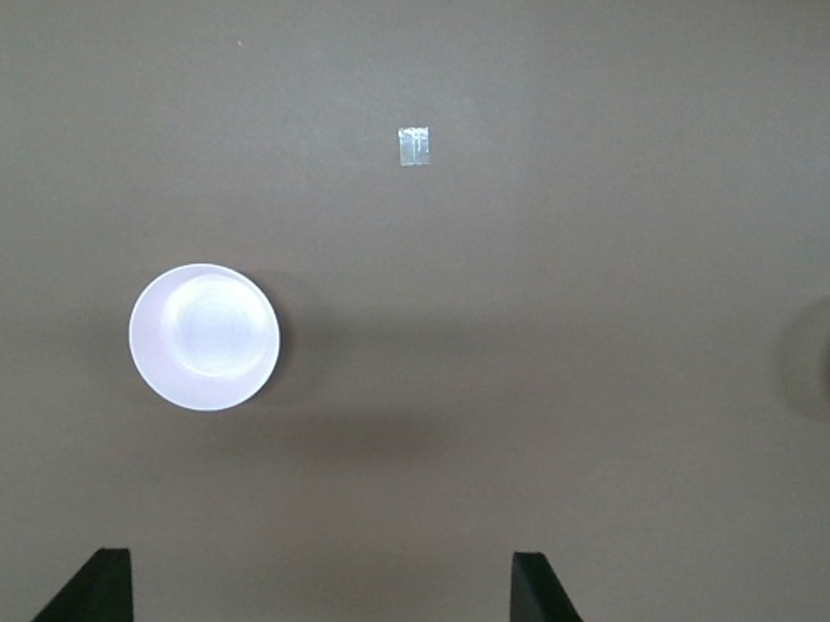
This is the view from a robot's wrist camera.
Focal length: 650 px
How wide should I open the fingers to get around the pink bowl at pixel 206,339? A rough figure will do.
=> Maybe 13 centimetres.
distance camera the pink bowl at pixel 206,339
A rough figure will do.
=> Depth: 56 centimetres.
